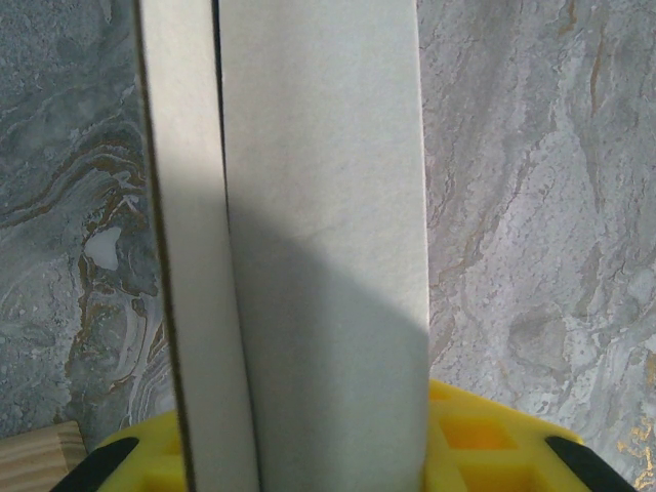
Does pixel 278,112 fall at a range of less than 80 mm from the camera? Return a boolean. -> True
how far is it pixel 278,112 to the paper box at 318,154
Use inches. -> 0.3 in.
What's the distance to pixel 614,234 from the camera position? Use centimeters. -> 19.3 cm.
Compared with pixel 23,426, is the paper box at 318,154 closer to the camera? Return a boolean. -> True
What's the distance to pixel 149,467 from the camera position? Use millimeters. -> 57 mm.
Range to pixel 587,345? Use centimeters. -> 19.7 cm.
